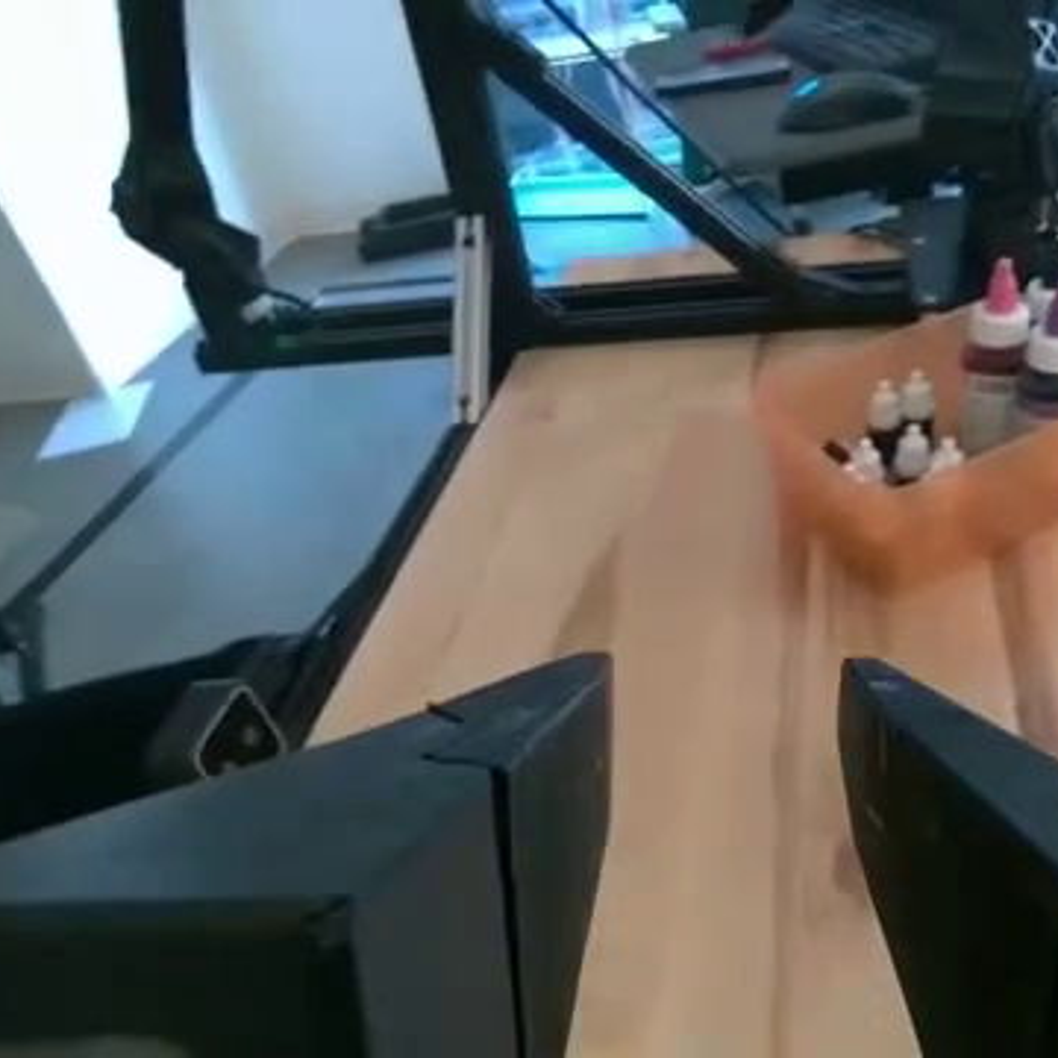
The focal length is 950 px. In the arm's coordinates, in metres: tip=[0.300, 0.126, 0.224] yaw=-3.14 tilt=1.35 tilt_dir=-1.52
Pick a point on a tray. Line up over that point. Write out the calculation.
Tray: at (968, 512)
Spot straight below the gripper: below the picture
Error right in the picture ≈ 0.104 m
Error up in the picture ≈ 0.303 m
Picture right, in the arm's axes = (cos(yaw), sin(yaw)) = (cos(-3.14), sin(-3.14)) = (-1.000, -0.002)
Picture up, in the arm's axes = (-sin(yaw), cos(yaw)) = (0.002, -1.000)
Move = error right × picture right + error up × picture up = 0.104 × (-1.000, -0.002) + 0.303 × (0.002, -1.000) = (-0.103, -0.303) m
Target = tip + move = (0.300, 0.126) + (-0.103, -0.303) = (0.197, -0.177) m
Length of the move = √((-0.103)² + (-0.303)²) = 0.320 m
Lined up already (within 0.02 m)? 0.320 ≥ 0.02, so no
